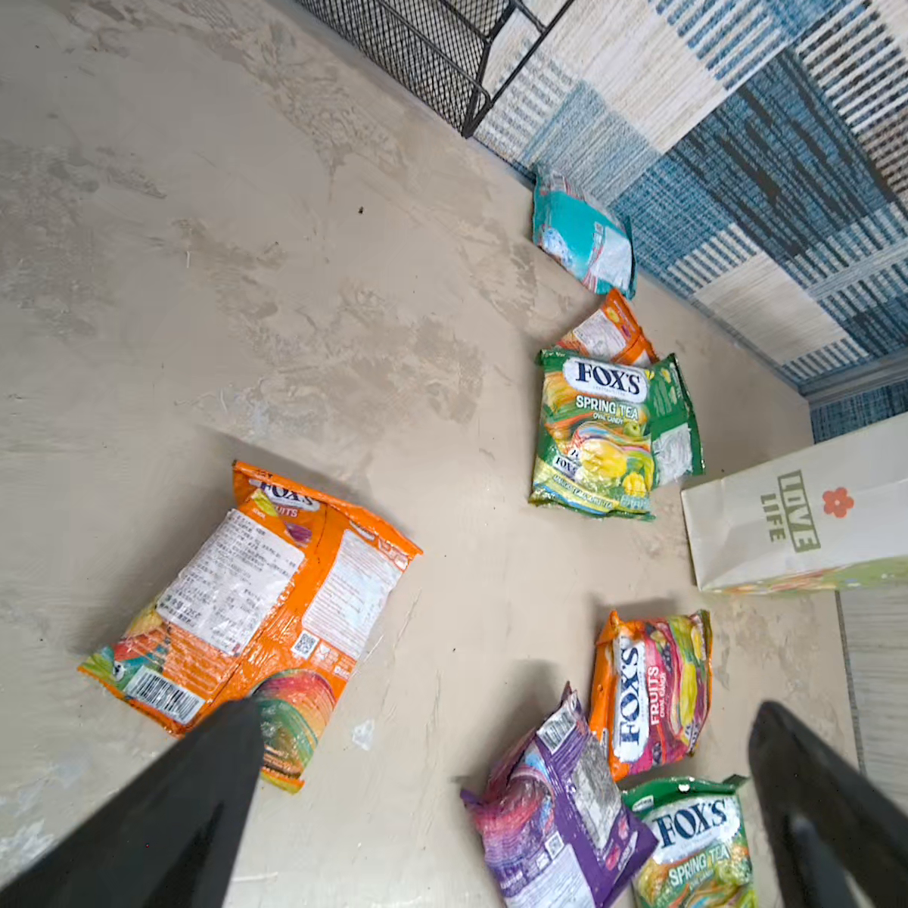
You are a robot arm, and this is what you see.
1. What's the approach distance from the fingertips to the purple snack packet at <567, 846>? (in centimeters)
About 13.5 centimeters, forward only.
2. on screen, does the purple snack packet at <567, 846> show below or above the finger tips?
In the image, the purple snack packet at <567, 846> is below the finger tips.
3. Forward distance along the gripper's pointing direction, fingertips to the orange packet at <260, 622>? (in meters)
The orange packet at <260, 622> is 0.143 meters ahead.
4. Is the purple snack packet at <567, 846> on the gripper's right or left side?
Right!
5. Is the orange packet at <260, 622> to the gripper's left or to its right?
Easy: left.
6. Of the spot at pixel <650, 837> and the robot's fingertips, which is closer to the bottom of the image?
The spot at pixel <650, 837> is closer to the bottom edge than the robot's fingertips.
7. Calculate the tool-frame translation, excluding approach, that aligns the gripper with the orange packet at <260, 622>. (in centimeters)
The gripper should go 13.4 centimeters to the left and 11.9 centimeters down.
